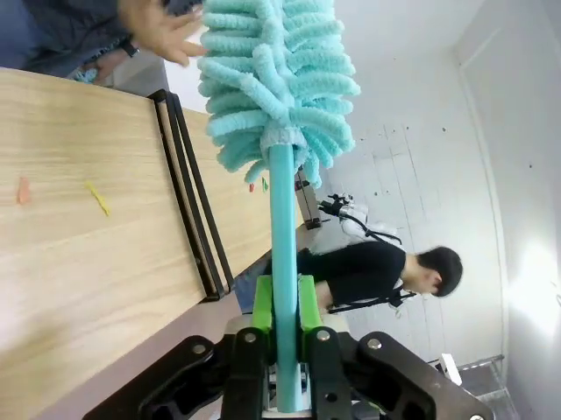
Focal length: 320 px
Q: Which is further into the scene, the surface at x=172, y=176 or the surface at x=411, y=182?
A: I'd go with the surface at x=411, y=182.
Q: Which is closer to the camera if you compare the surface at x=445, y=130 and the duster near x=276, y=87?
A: The duster near x=276, y=87 is in front.
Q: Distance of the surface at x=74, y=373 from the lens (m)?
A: Approximately 0.14 m.
